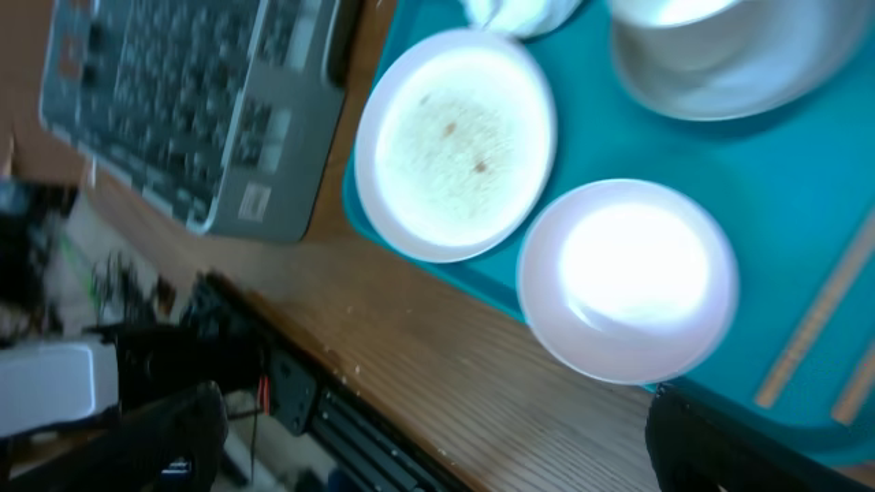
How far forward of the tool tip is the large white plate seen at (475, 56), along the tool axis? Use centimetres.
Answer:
Roughly 31.5 cm.
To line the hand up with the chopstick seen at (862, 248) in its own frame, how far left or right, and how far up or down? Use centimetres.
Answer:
22.9 cm right / 2.9 cm down.
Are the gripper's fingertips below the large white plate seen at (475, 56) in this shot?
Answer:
Yes.
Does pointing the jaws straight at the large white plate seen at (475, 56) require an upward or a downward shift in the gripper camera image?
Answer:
Up.
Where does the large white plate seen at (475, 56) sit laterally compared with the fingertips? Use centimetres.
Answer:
3.1 cm right.
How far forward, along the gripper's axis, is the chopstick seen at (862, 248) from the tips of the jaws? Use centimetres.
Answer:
Roughly 14.4 cm.
